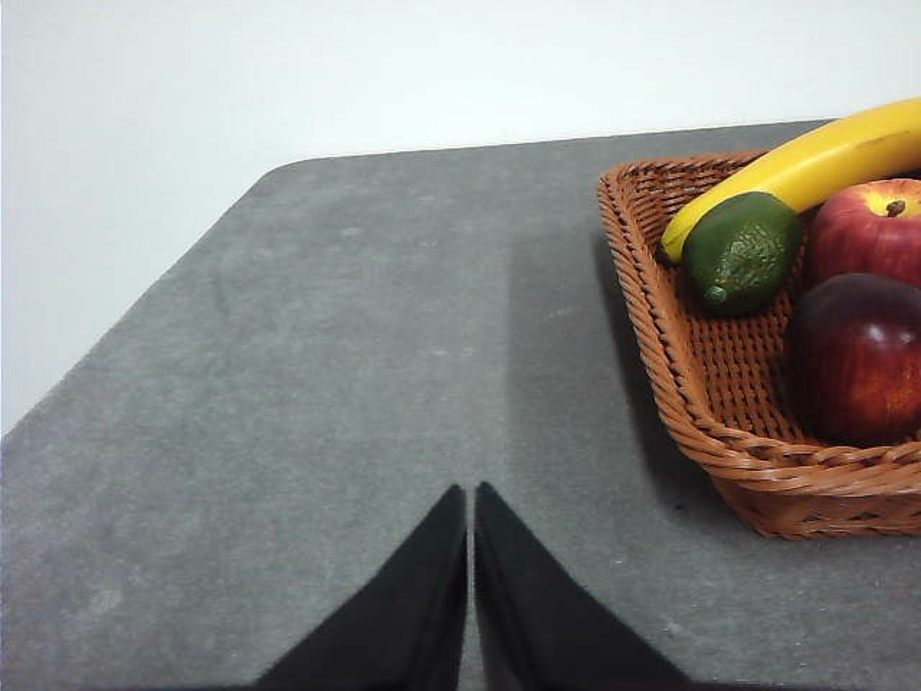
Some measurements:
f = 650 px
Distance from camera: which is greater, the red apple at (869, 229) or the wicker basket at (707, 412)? the red apple
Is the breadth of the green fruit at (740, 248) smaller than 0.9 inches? no
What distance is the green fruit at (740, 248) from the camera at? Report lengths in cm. roughly 33.1 centimeters
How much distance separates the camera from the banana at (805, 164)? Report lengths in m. roughly 0.381 meters
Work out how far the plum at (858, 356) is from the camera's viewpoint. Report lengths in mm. roughly 246 millimeters
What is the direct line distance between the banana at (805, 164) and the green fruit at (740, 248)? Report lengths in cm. roughly 9.4 centimeters
